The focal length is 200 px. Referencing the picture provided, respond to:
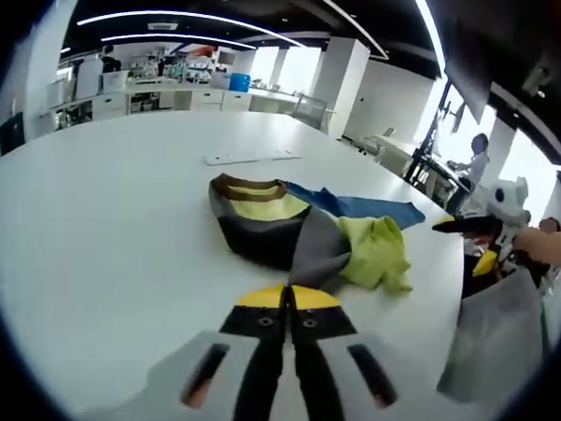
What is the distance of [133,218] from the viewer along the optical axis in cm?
23.3

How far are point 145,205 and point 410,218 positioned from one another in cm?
60.3

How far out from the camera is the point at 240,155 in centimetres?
48.3

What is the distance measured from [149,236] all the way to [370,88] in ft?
18.812

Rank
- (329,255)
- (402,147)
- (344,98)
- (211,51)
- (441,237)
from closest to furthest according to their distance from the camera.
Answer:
(329,255) < (441,237) < (402,147) < (344,98) < (211,51)

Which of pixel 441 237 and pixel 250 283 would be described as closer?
pixel 250 283

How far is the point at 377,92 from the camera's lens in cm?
405.6

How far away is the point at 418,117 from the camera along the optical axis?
11.517 feet

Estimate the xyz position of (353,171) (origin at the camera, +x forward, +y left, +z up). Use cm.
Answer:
(61.9, -24.3, 13.0)

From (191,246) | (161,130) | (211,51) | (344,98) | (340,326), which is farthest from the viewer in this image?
(211,51)

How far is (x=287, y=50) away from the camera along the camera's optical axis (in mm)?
5007

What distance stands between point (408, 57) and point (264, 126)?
5.003 m

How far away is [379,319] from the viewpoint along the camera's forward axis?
0.207m

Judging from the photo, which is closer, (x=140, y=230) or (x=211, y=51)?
(x=140, y=230)

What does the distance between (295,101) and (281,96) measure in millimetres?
307

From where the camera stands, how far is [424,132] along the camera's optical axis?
3.520 meters

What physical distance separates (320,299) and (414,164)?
3.571ft

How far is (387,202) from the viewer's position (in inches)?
19.59

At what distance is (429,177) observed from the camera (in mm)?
1777

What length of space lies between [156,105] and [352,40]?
472.0cm

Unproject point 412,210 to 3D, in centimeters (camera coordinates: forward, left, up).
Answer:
(49.9, -39.5, -0.3)

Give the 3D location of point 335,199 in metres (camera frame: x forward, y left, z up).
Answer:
(0.387, -0.111, 0.022)

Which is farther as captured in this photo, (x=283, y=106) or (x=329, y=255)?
(x=283, y=106)
